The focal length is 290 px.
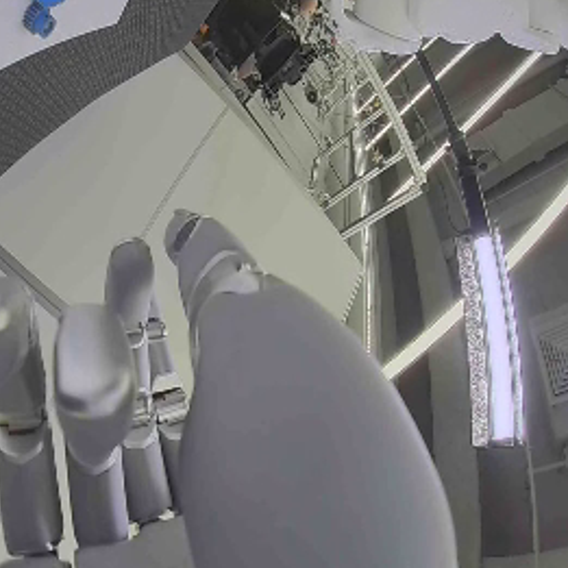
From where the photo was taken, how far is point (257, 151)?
1.109 metres

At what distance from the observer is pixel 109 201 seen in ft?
2.801

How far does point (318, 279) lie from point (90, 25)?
3.681 feet

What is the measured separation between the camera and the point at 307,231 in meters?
1.231

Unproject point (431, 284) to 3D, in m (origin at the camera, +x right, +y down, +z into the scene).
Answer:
(1.120, -0.025, 2.111)

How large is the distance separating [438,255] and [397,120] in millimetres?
1319

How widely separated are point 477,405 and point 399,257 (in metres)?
2.019

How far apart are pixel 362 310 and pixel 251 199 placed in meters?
1.330

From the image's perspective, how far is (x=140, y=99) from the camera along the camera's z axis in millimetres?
878

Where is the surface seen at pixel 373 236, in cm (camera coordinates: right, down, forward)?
(72.1, -31.4, 234.5)

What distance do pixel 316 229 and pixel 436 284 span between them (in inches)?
51.66

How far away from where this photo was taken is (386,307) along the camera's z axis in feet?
7.603

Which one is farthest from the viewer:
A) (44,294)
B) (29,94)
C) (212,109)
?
(212,109)

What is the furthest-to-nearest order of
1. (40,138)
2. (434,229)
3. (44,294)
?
(434,229) > (44,294) > (40,138)

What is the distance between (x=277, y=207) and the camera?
1158 millimetres

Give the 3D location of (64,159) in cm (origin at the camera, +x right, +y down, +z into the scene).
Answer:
(-69.8, -35.9, 76.1)

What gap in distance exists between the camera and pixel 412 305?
7.100 ft

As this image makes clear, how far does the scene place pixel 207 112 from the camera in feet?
3.321

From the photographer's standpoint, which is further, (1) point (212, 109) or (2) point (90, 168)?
(1) point (212, 109)

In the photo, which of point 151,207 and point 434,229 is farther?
point 434,229

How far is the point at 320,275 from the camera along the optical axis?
1277 mm

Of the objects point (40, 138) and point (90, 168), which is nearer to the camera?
point (40, 138)

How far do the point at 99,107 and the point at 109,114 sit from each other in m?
0.043
